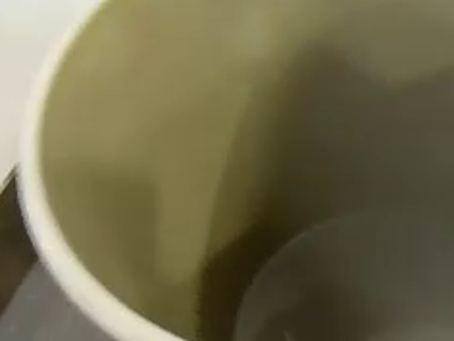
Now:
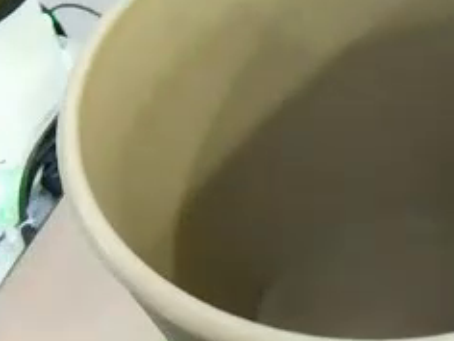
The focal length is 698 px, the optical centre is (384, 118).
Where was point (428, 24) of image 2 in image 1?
moved
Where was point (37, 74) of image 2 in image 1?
out of view
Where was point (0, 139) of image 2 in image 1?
out of view
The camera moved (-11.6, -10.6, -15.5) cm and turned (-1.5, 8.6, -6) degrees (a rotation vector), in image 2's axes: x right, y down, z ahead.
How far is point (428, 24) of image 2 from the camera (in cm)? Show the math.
Same point in image 1: it moved, so can't triangulate
Depth: about 12.8 cm
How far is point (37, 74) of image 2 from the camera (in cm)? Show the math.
Same point in image 1: out of view, so can't triangulate
Depth: about 58.9 cm
